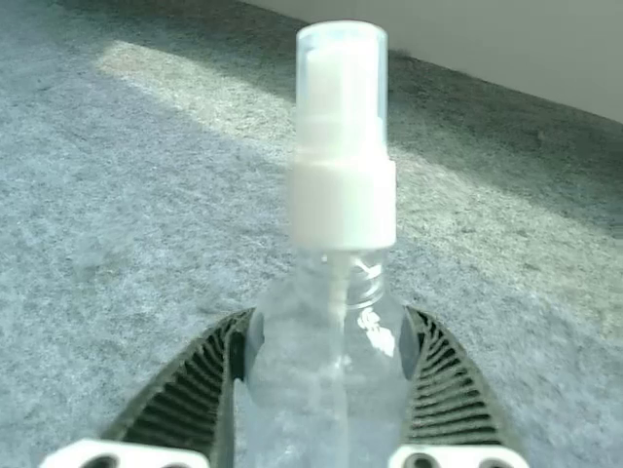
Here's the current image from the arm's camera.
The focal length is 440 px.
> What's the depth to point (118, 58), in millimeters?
Around 410 millimeters.
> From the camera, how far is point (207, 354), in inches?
Around 4.1 inches.
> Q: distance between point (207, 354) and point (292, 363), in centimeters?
Around 2.0 centimeters.
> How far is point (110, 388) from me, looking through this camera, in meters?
Around 0.187 meters.
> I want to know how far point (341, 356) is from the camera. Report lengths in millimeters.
Around 103 millimeters.
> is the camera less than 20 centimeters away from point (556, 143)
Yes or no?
No.
